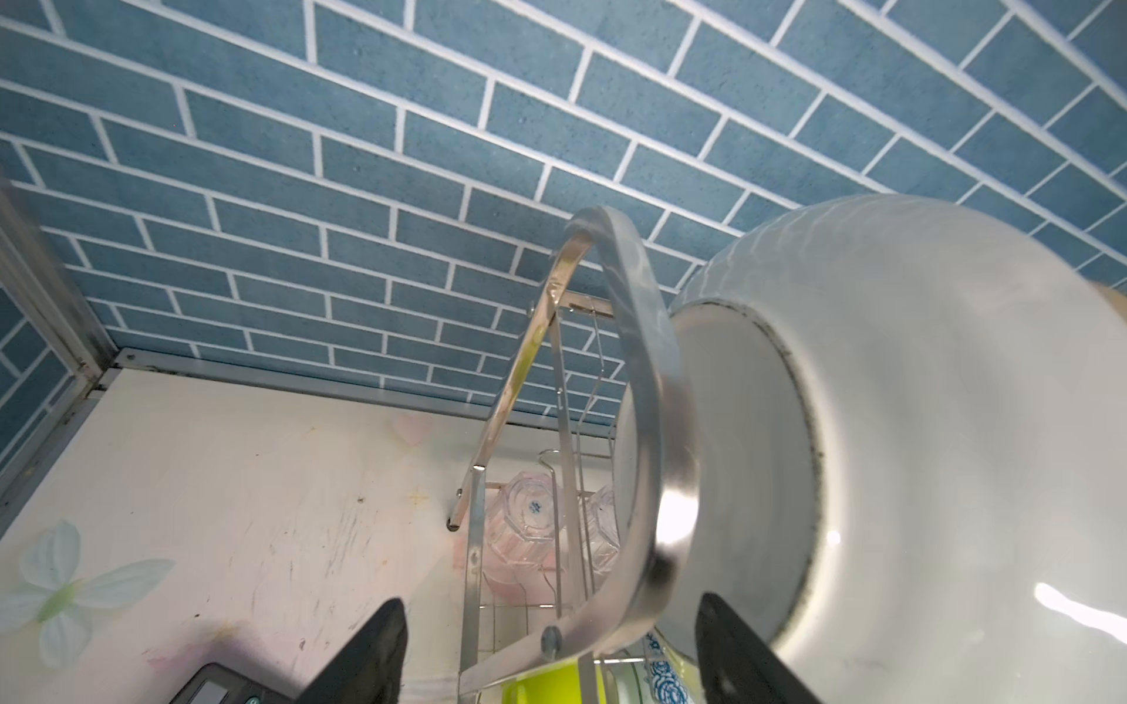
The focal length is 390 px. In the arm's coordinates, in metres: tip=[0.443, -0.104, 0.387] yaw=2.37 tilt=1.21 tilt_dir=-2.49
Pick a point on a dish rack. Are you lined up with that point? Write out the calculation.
Dish rack: pixel (604, 619)
Spot straight below the gripper: below the picture
Gap right in the picture ~ 0.021 m
Gap up in the picture ~ 0.003 m
Picture right, in the arm's axes = (cos(yaw), sin(yaw)) = (cos(2.37), sin(2.37)) = (-0.717, 0.697)
Picture up, in the arm's axes = (-sin(yaw), cos(yaw)) = (-0.697, -0.717)
Move = gap right * picture right + gap up * picture up = 0.021 * (-0.717, 0.697) + 0.003 * (-0.697, -0.717) = (-0.017, 0.012) m
Goal = tip + move = (0.443, -0.104) + (-0.017, 0.012) = (0.426, -0.092) m
Length of the move = sqrt((-0.017)**2 + 0.012**2) = 0.021 m
Lined up (within 0.02 m)? 0.021 >= 0.02, so no
